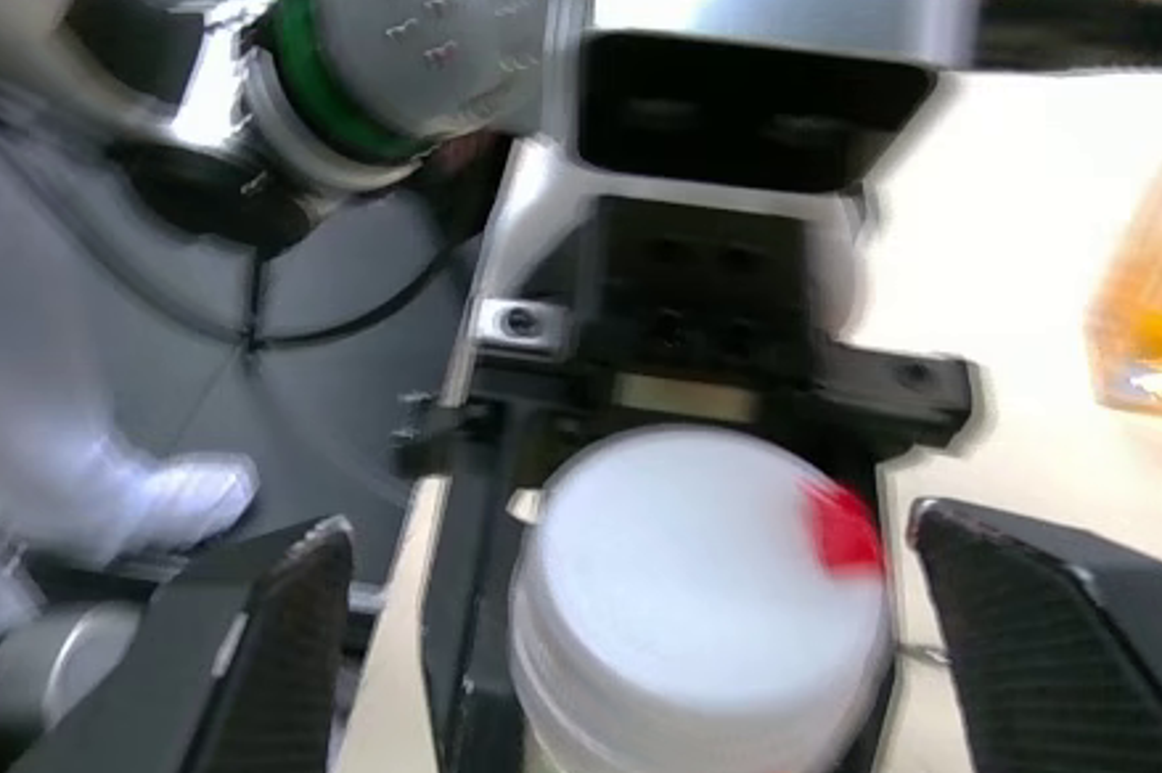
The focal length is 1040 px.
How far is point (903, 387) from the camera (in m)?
0.15
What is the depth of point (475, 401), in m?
0.15
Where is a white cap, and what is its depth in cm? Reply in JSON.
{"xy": [700, 618], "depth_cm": 9.3}
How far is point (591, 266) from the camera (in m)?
0.15
